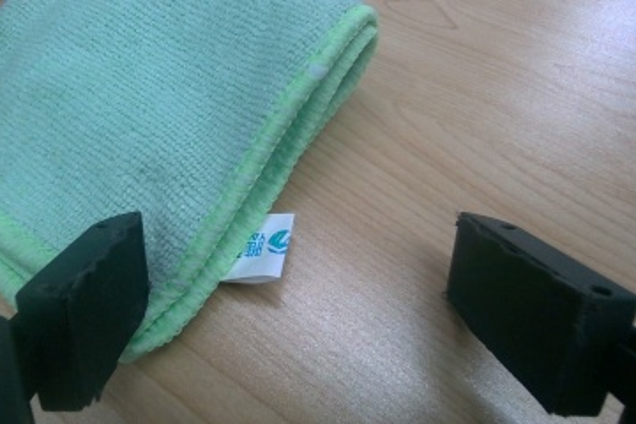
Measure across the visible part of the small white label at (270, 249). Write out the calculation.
Actual size: about 2.2 cm
Opposite edges: (248, 284), (293, 214)
Apparent size = sqrt((293 - 248)^2 + (284 - 214)^2) = 83 px
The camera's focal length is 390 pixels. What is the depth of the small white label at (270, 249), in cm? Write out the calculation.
Distance = focal length * actual size / apparent size = 390 * 2.2 / 83 = 10.3 cm
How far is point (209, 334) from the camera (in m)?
0.10
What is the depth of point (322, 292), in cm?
10.2
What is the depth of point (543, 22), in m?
0.15
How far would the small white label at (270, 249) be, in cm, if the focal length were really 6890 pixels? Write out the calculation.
Distance = focal length * actual size / apparent size = 6890 * 2.2 / 83 = 182.6 cm
